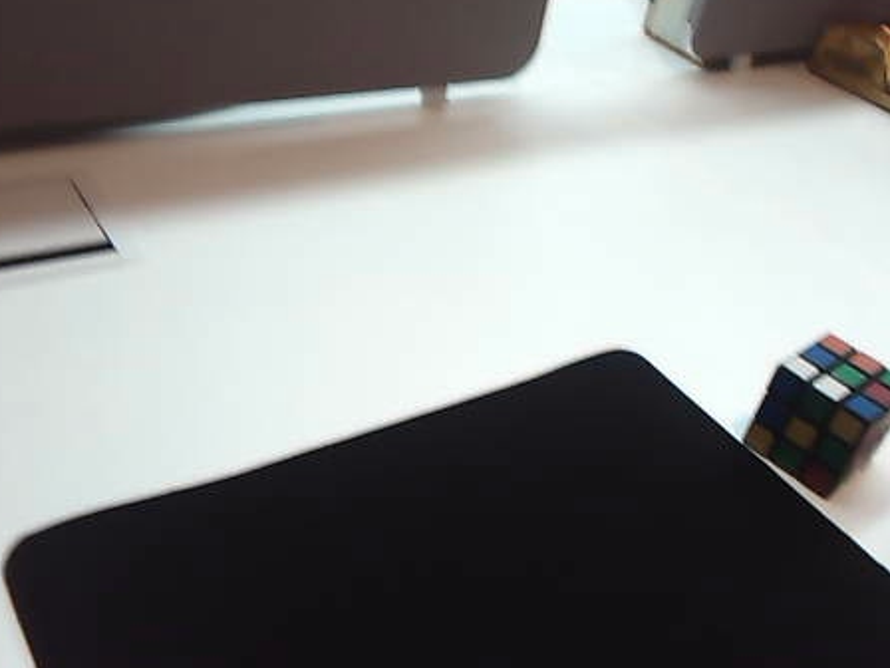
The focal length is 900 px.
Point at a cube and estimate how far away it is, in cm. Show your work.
Location: (833, 400)
Endpoints: (785, 469), (864, 353)
Apparent size = √((864 - 785)² + (469 - 353)²) = 140 px
Physical size ≈ 7.9 cm
Depth = focal length × physical size / apparent size = 900 × 7.9 / 140 = 50.8 cm
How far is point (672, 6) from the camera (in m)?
1.004
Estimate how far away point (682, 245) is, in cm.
69.0
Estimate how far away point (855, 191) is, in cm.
82.1
